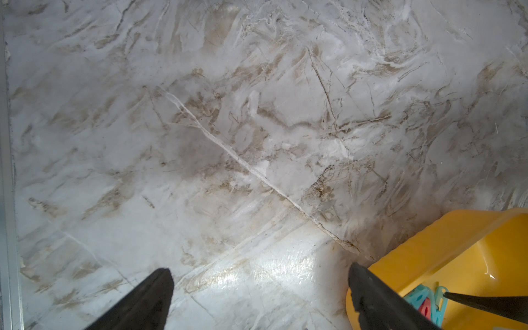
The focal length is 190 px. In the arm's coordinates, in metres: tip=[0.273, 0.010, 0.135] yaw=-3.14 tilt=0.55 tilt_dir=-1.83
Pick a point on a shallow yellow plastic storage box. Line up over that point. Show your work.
Shallow yellow plastic storage box: pixel (461, 239)
Where the gripper would land: (245, 222)
Offset right in the image ≈ 0.232 m
Offset up in the image ≈ -0.014 m
Image right, in the arm's axes = (cos(yaw), sin(yaw)) = (cos(-3.14), sin(-3.14)) = (-1.000, -0.002)
Image up, in the arm's axes = (-sin(yaw), cos(yaw)) = (0.002, -1.000)
Move = offset right · image right + offset up · image up = 0.232 · (-1.000, -0.002) + (-0.014) · (0.002, -1.000) = (-0.232, 0.014) m
Target = tip + move = (0.273, 0.010) + (-0.232, 0.014) = (0.041, 0.024) m
Distance to move = √((-0.232)² + 0.014²) = 0.232 m
Lined up already (within 0.02 m)? 0.232 ≥ 0.02, so no
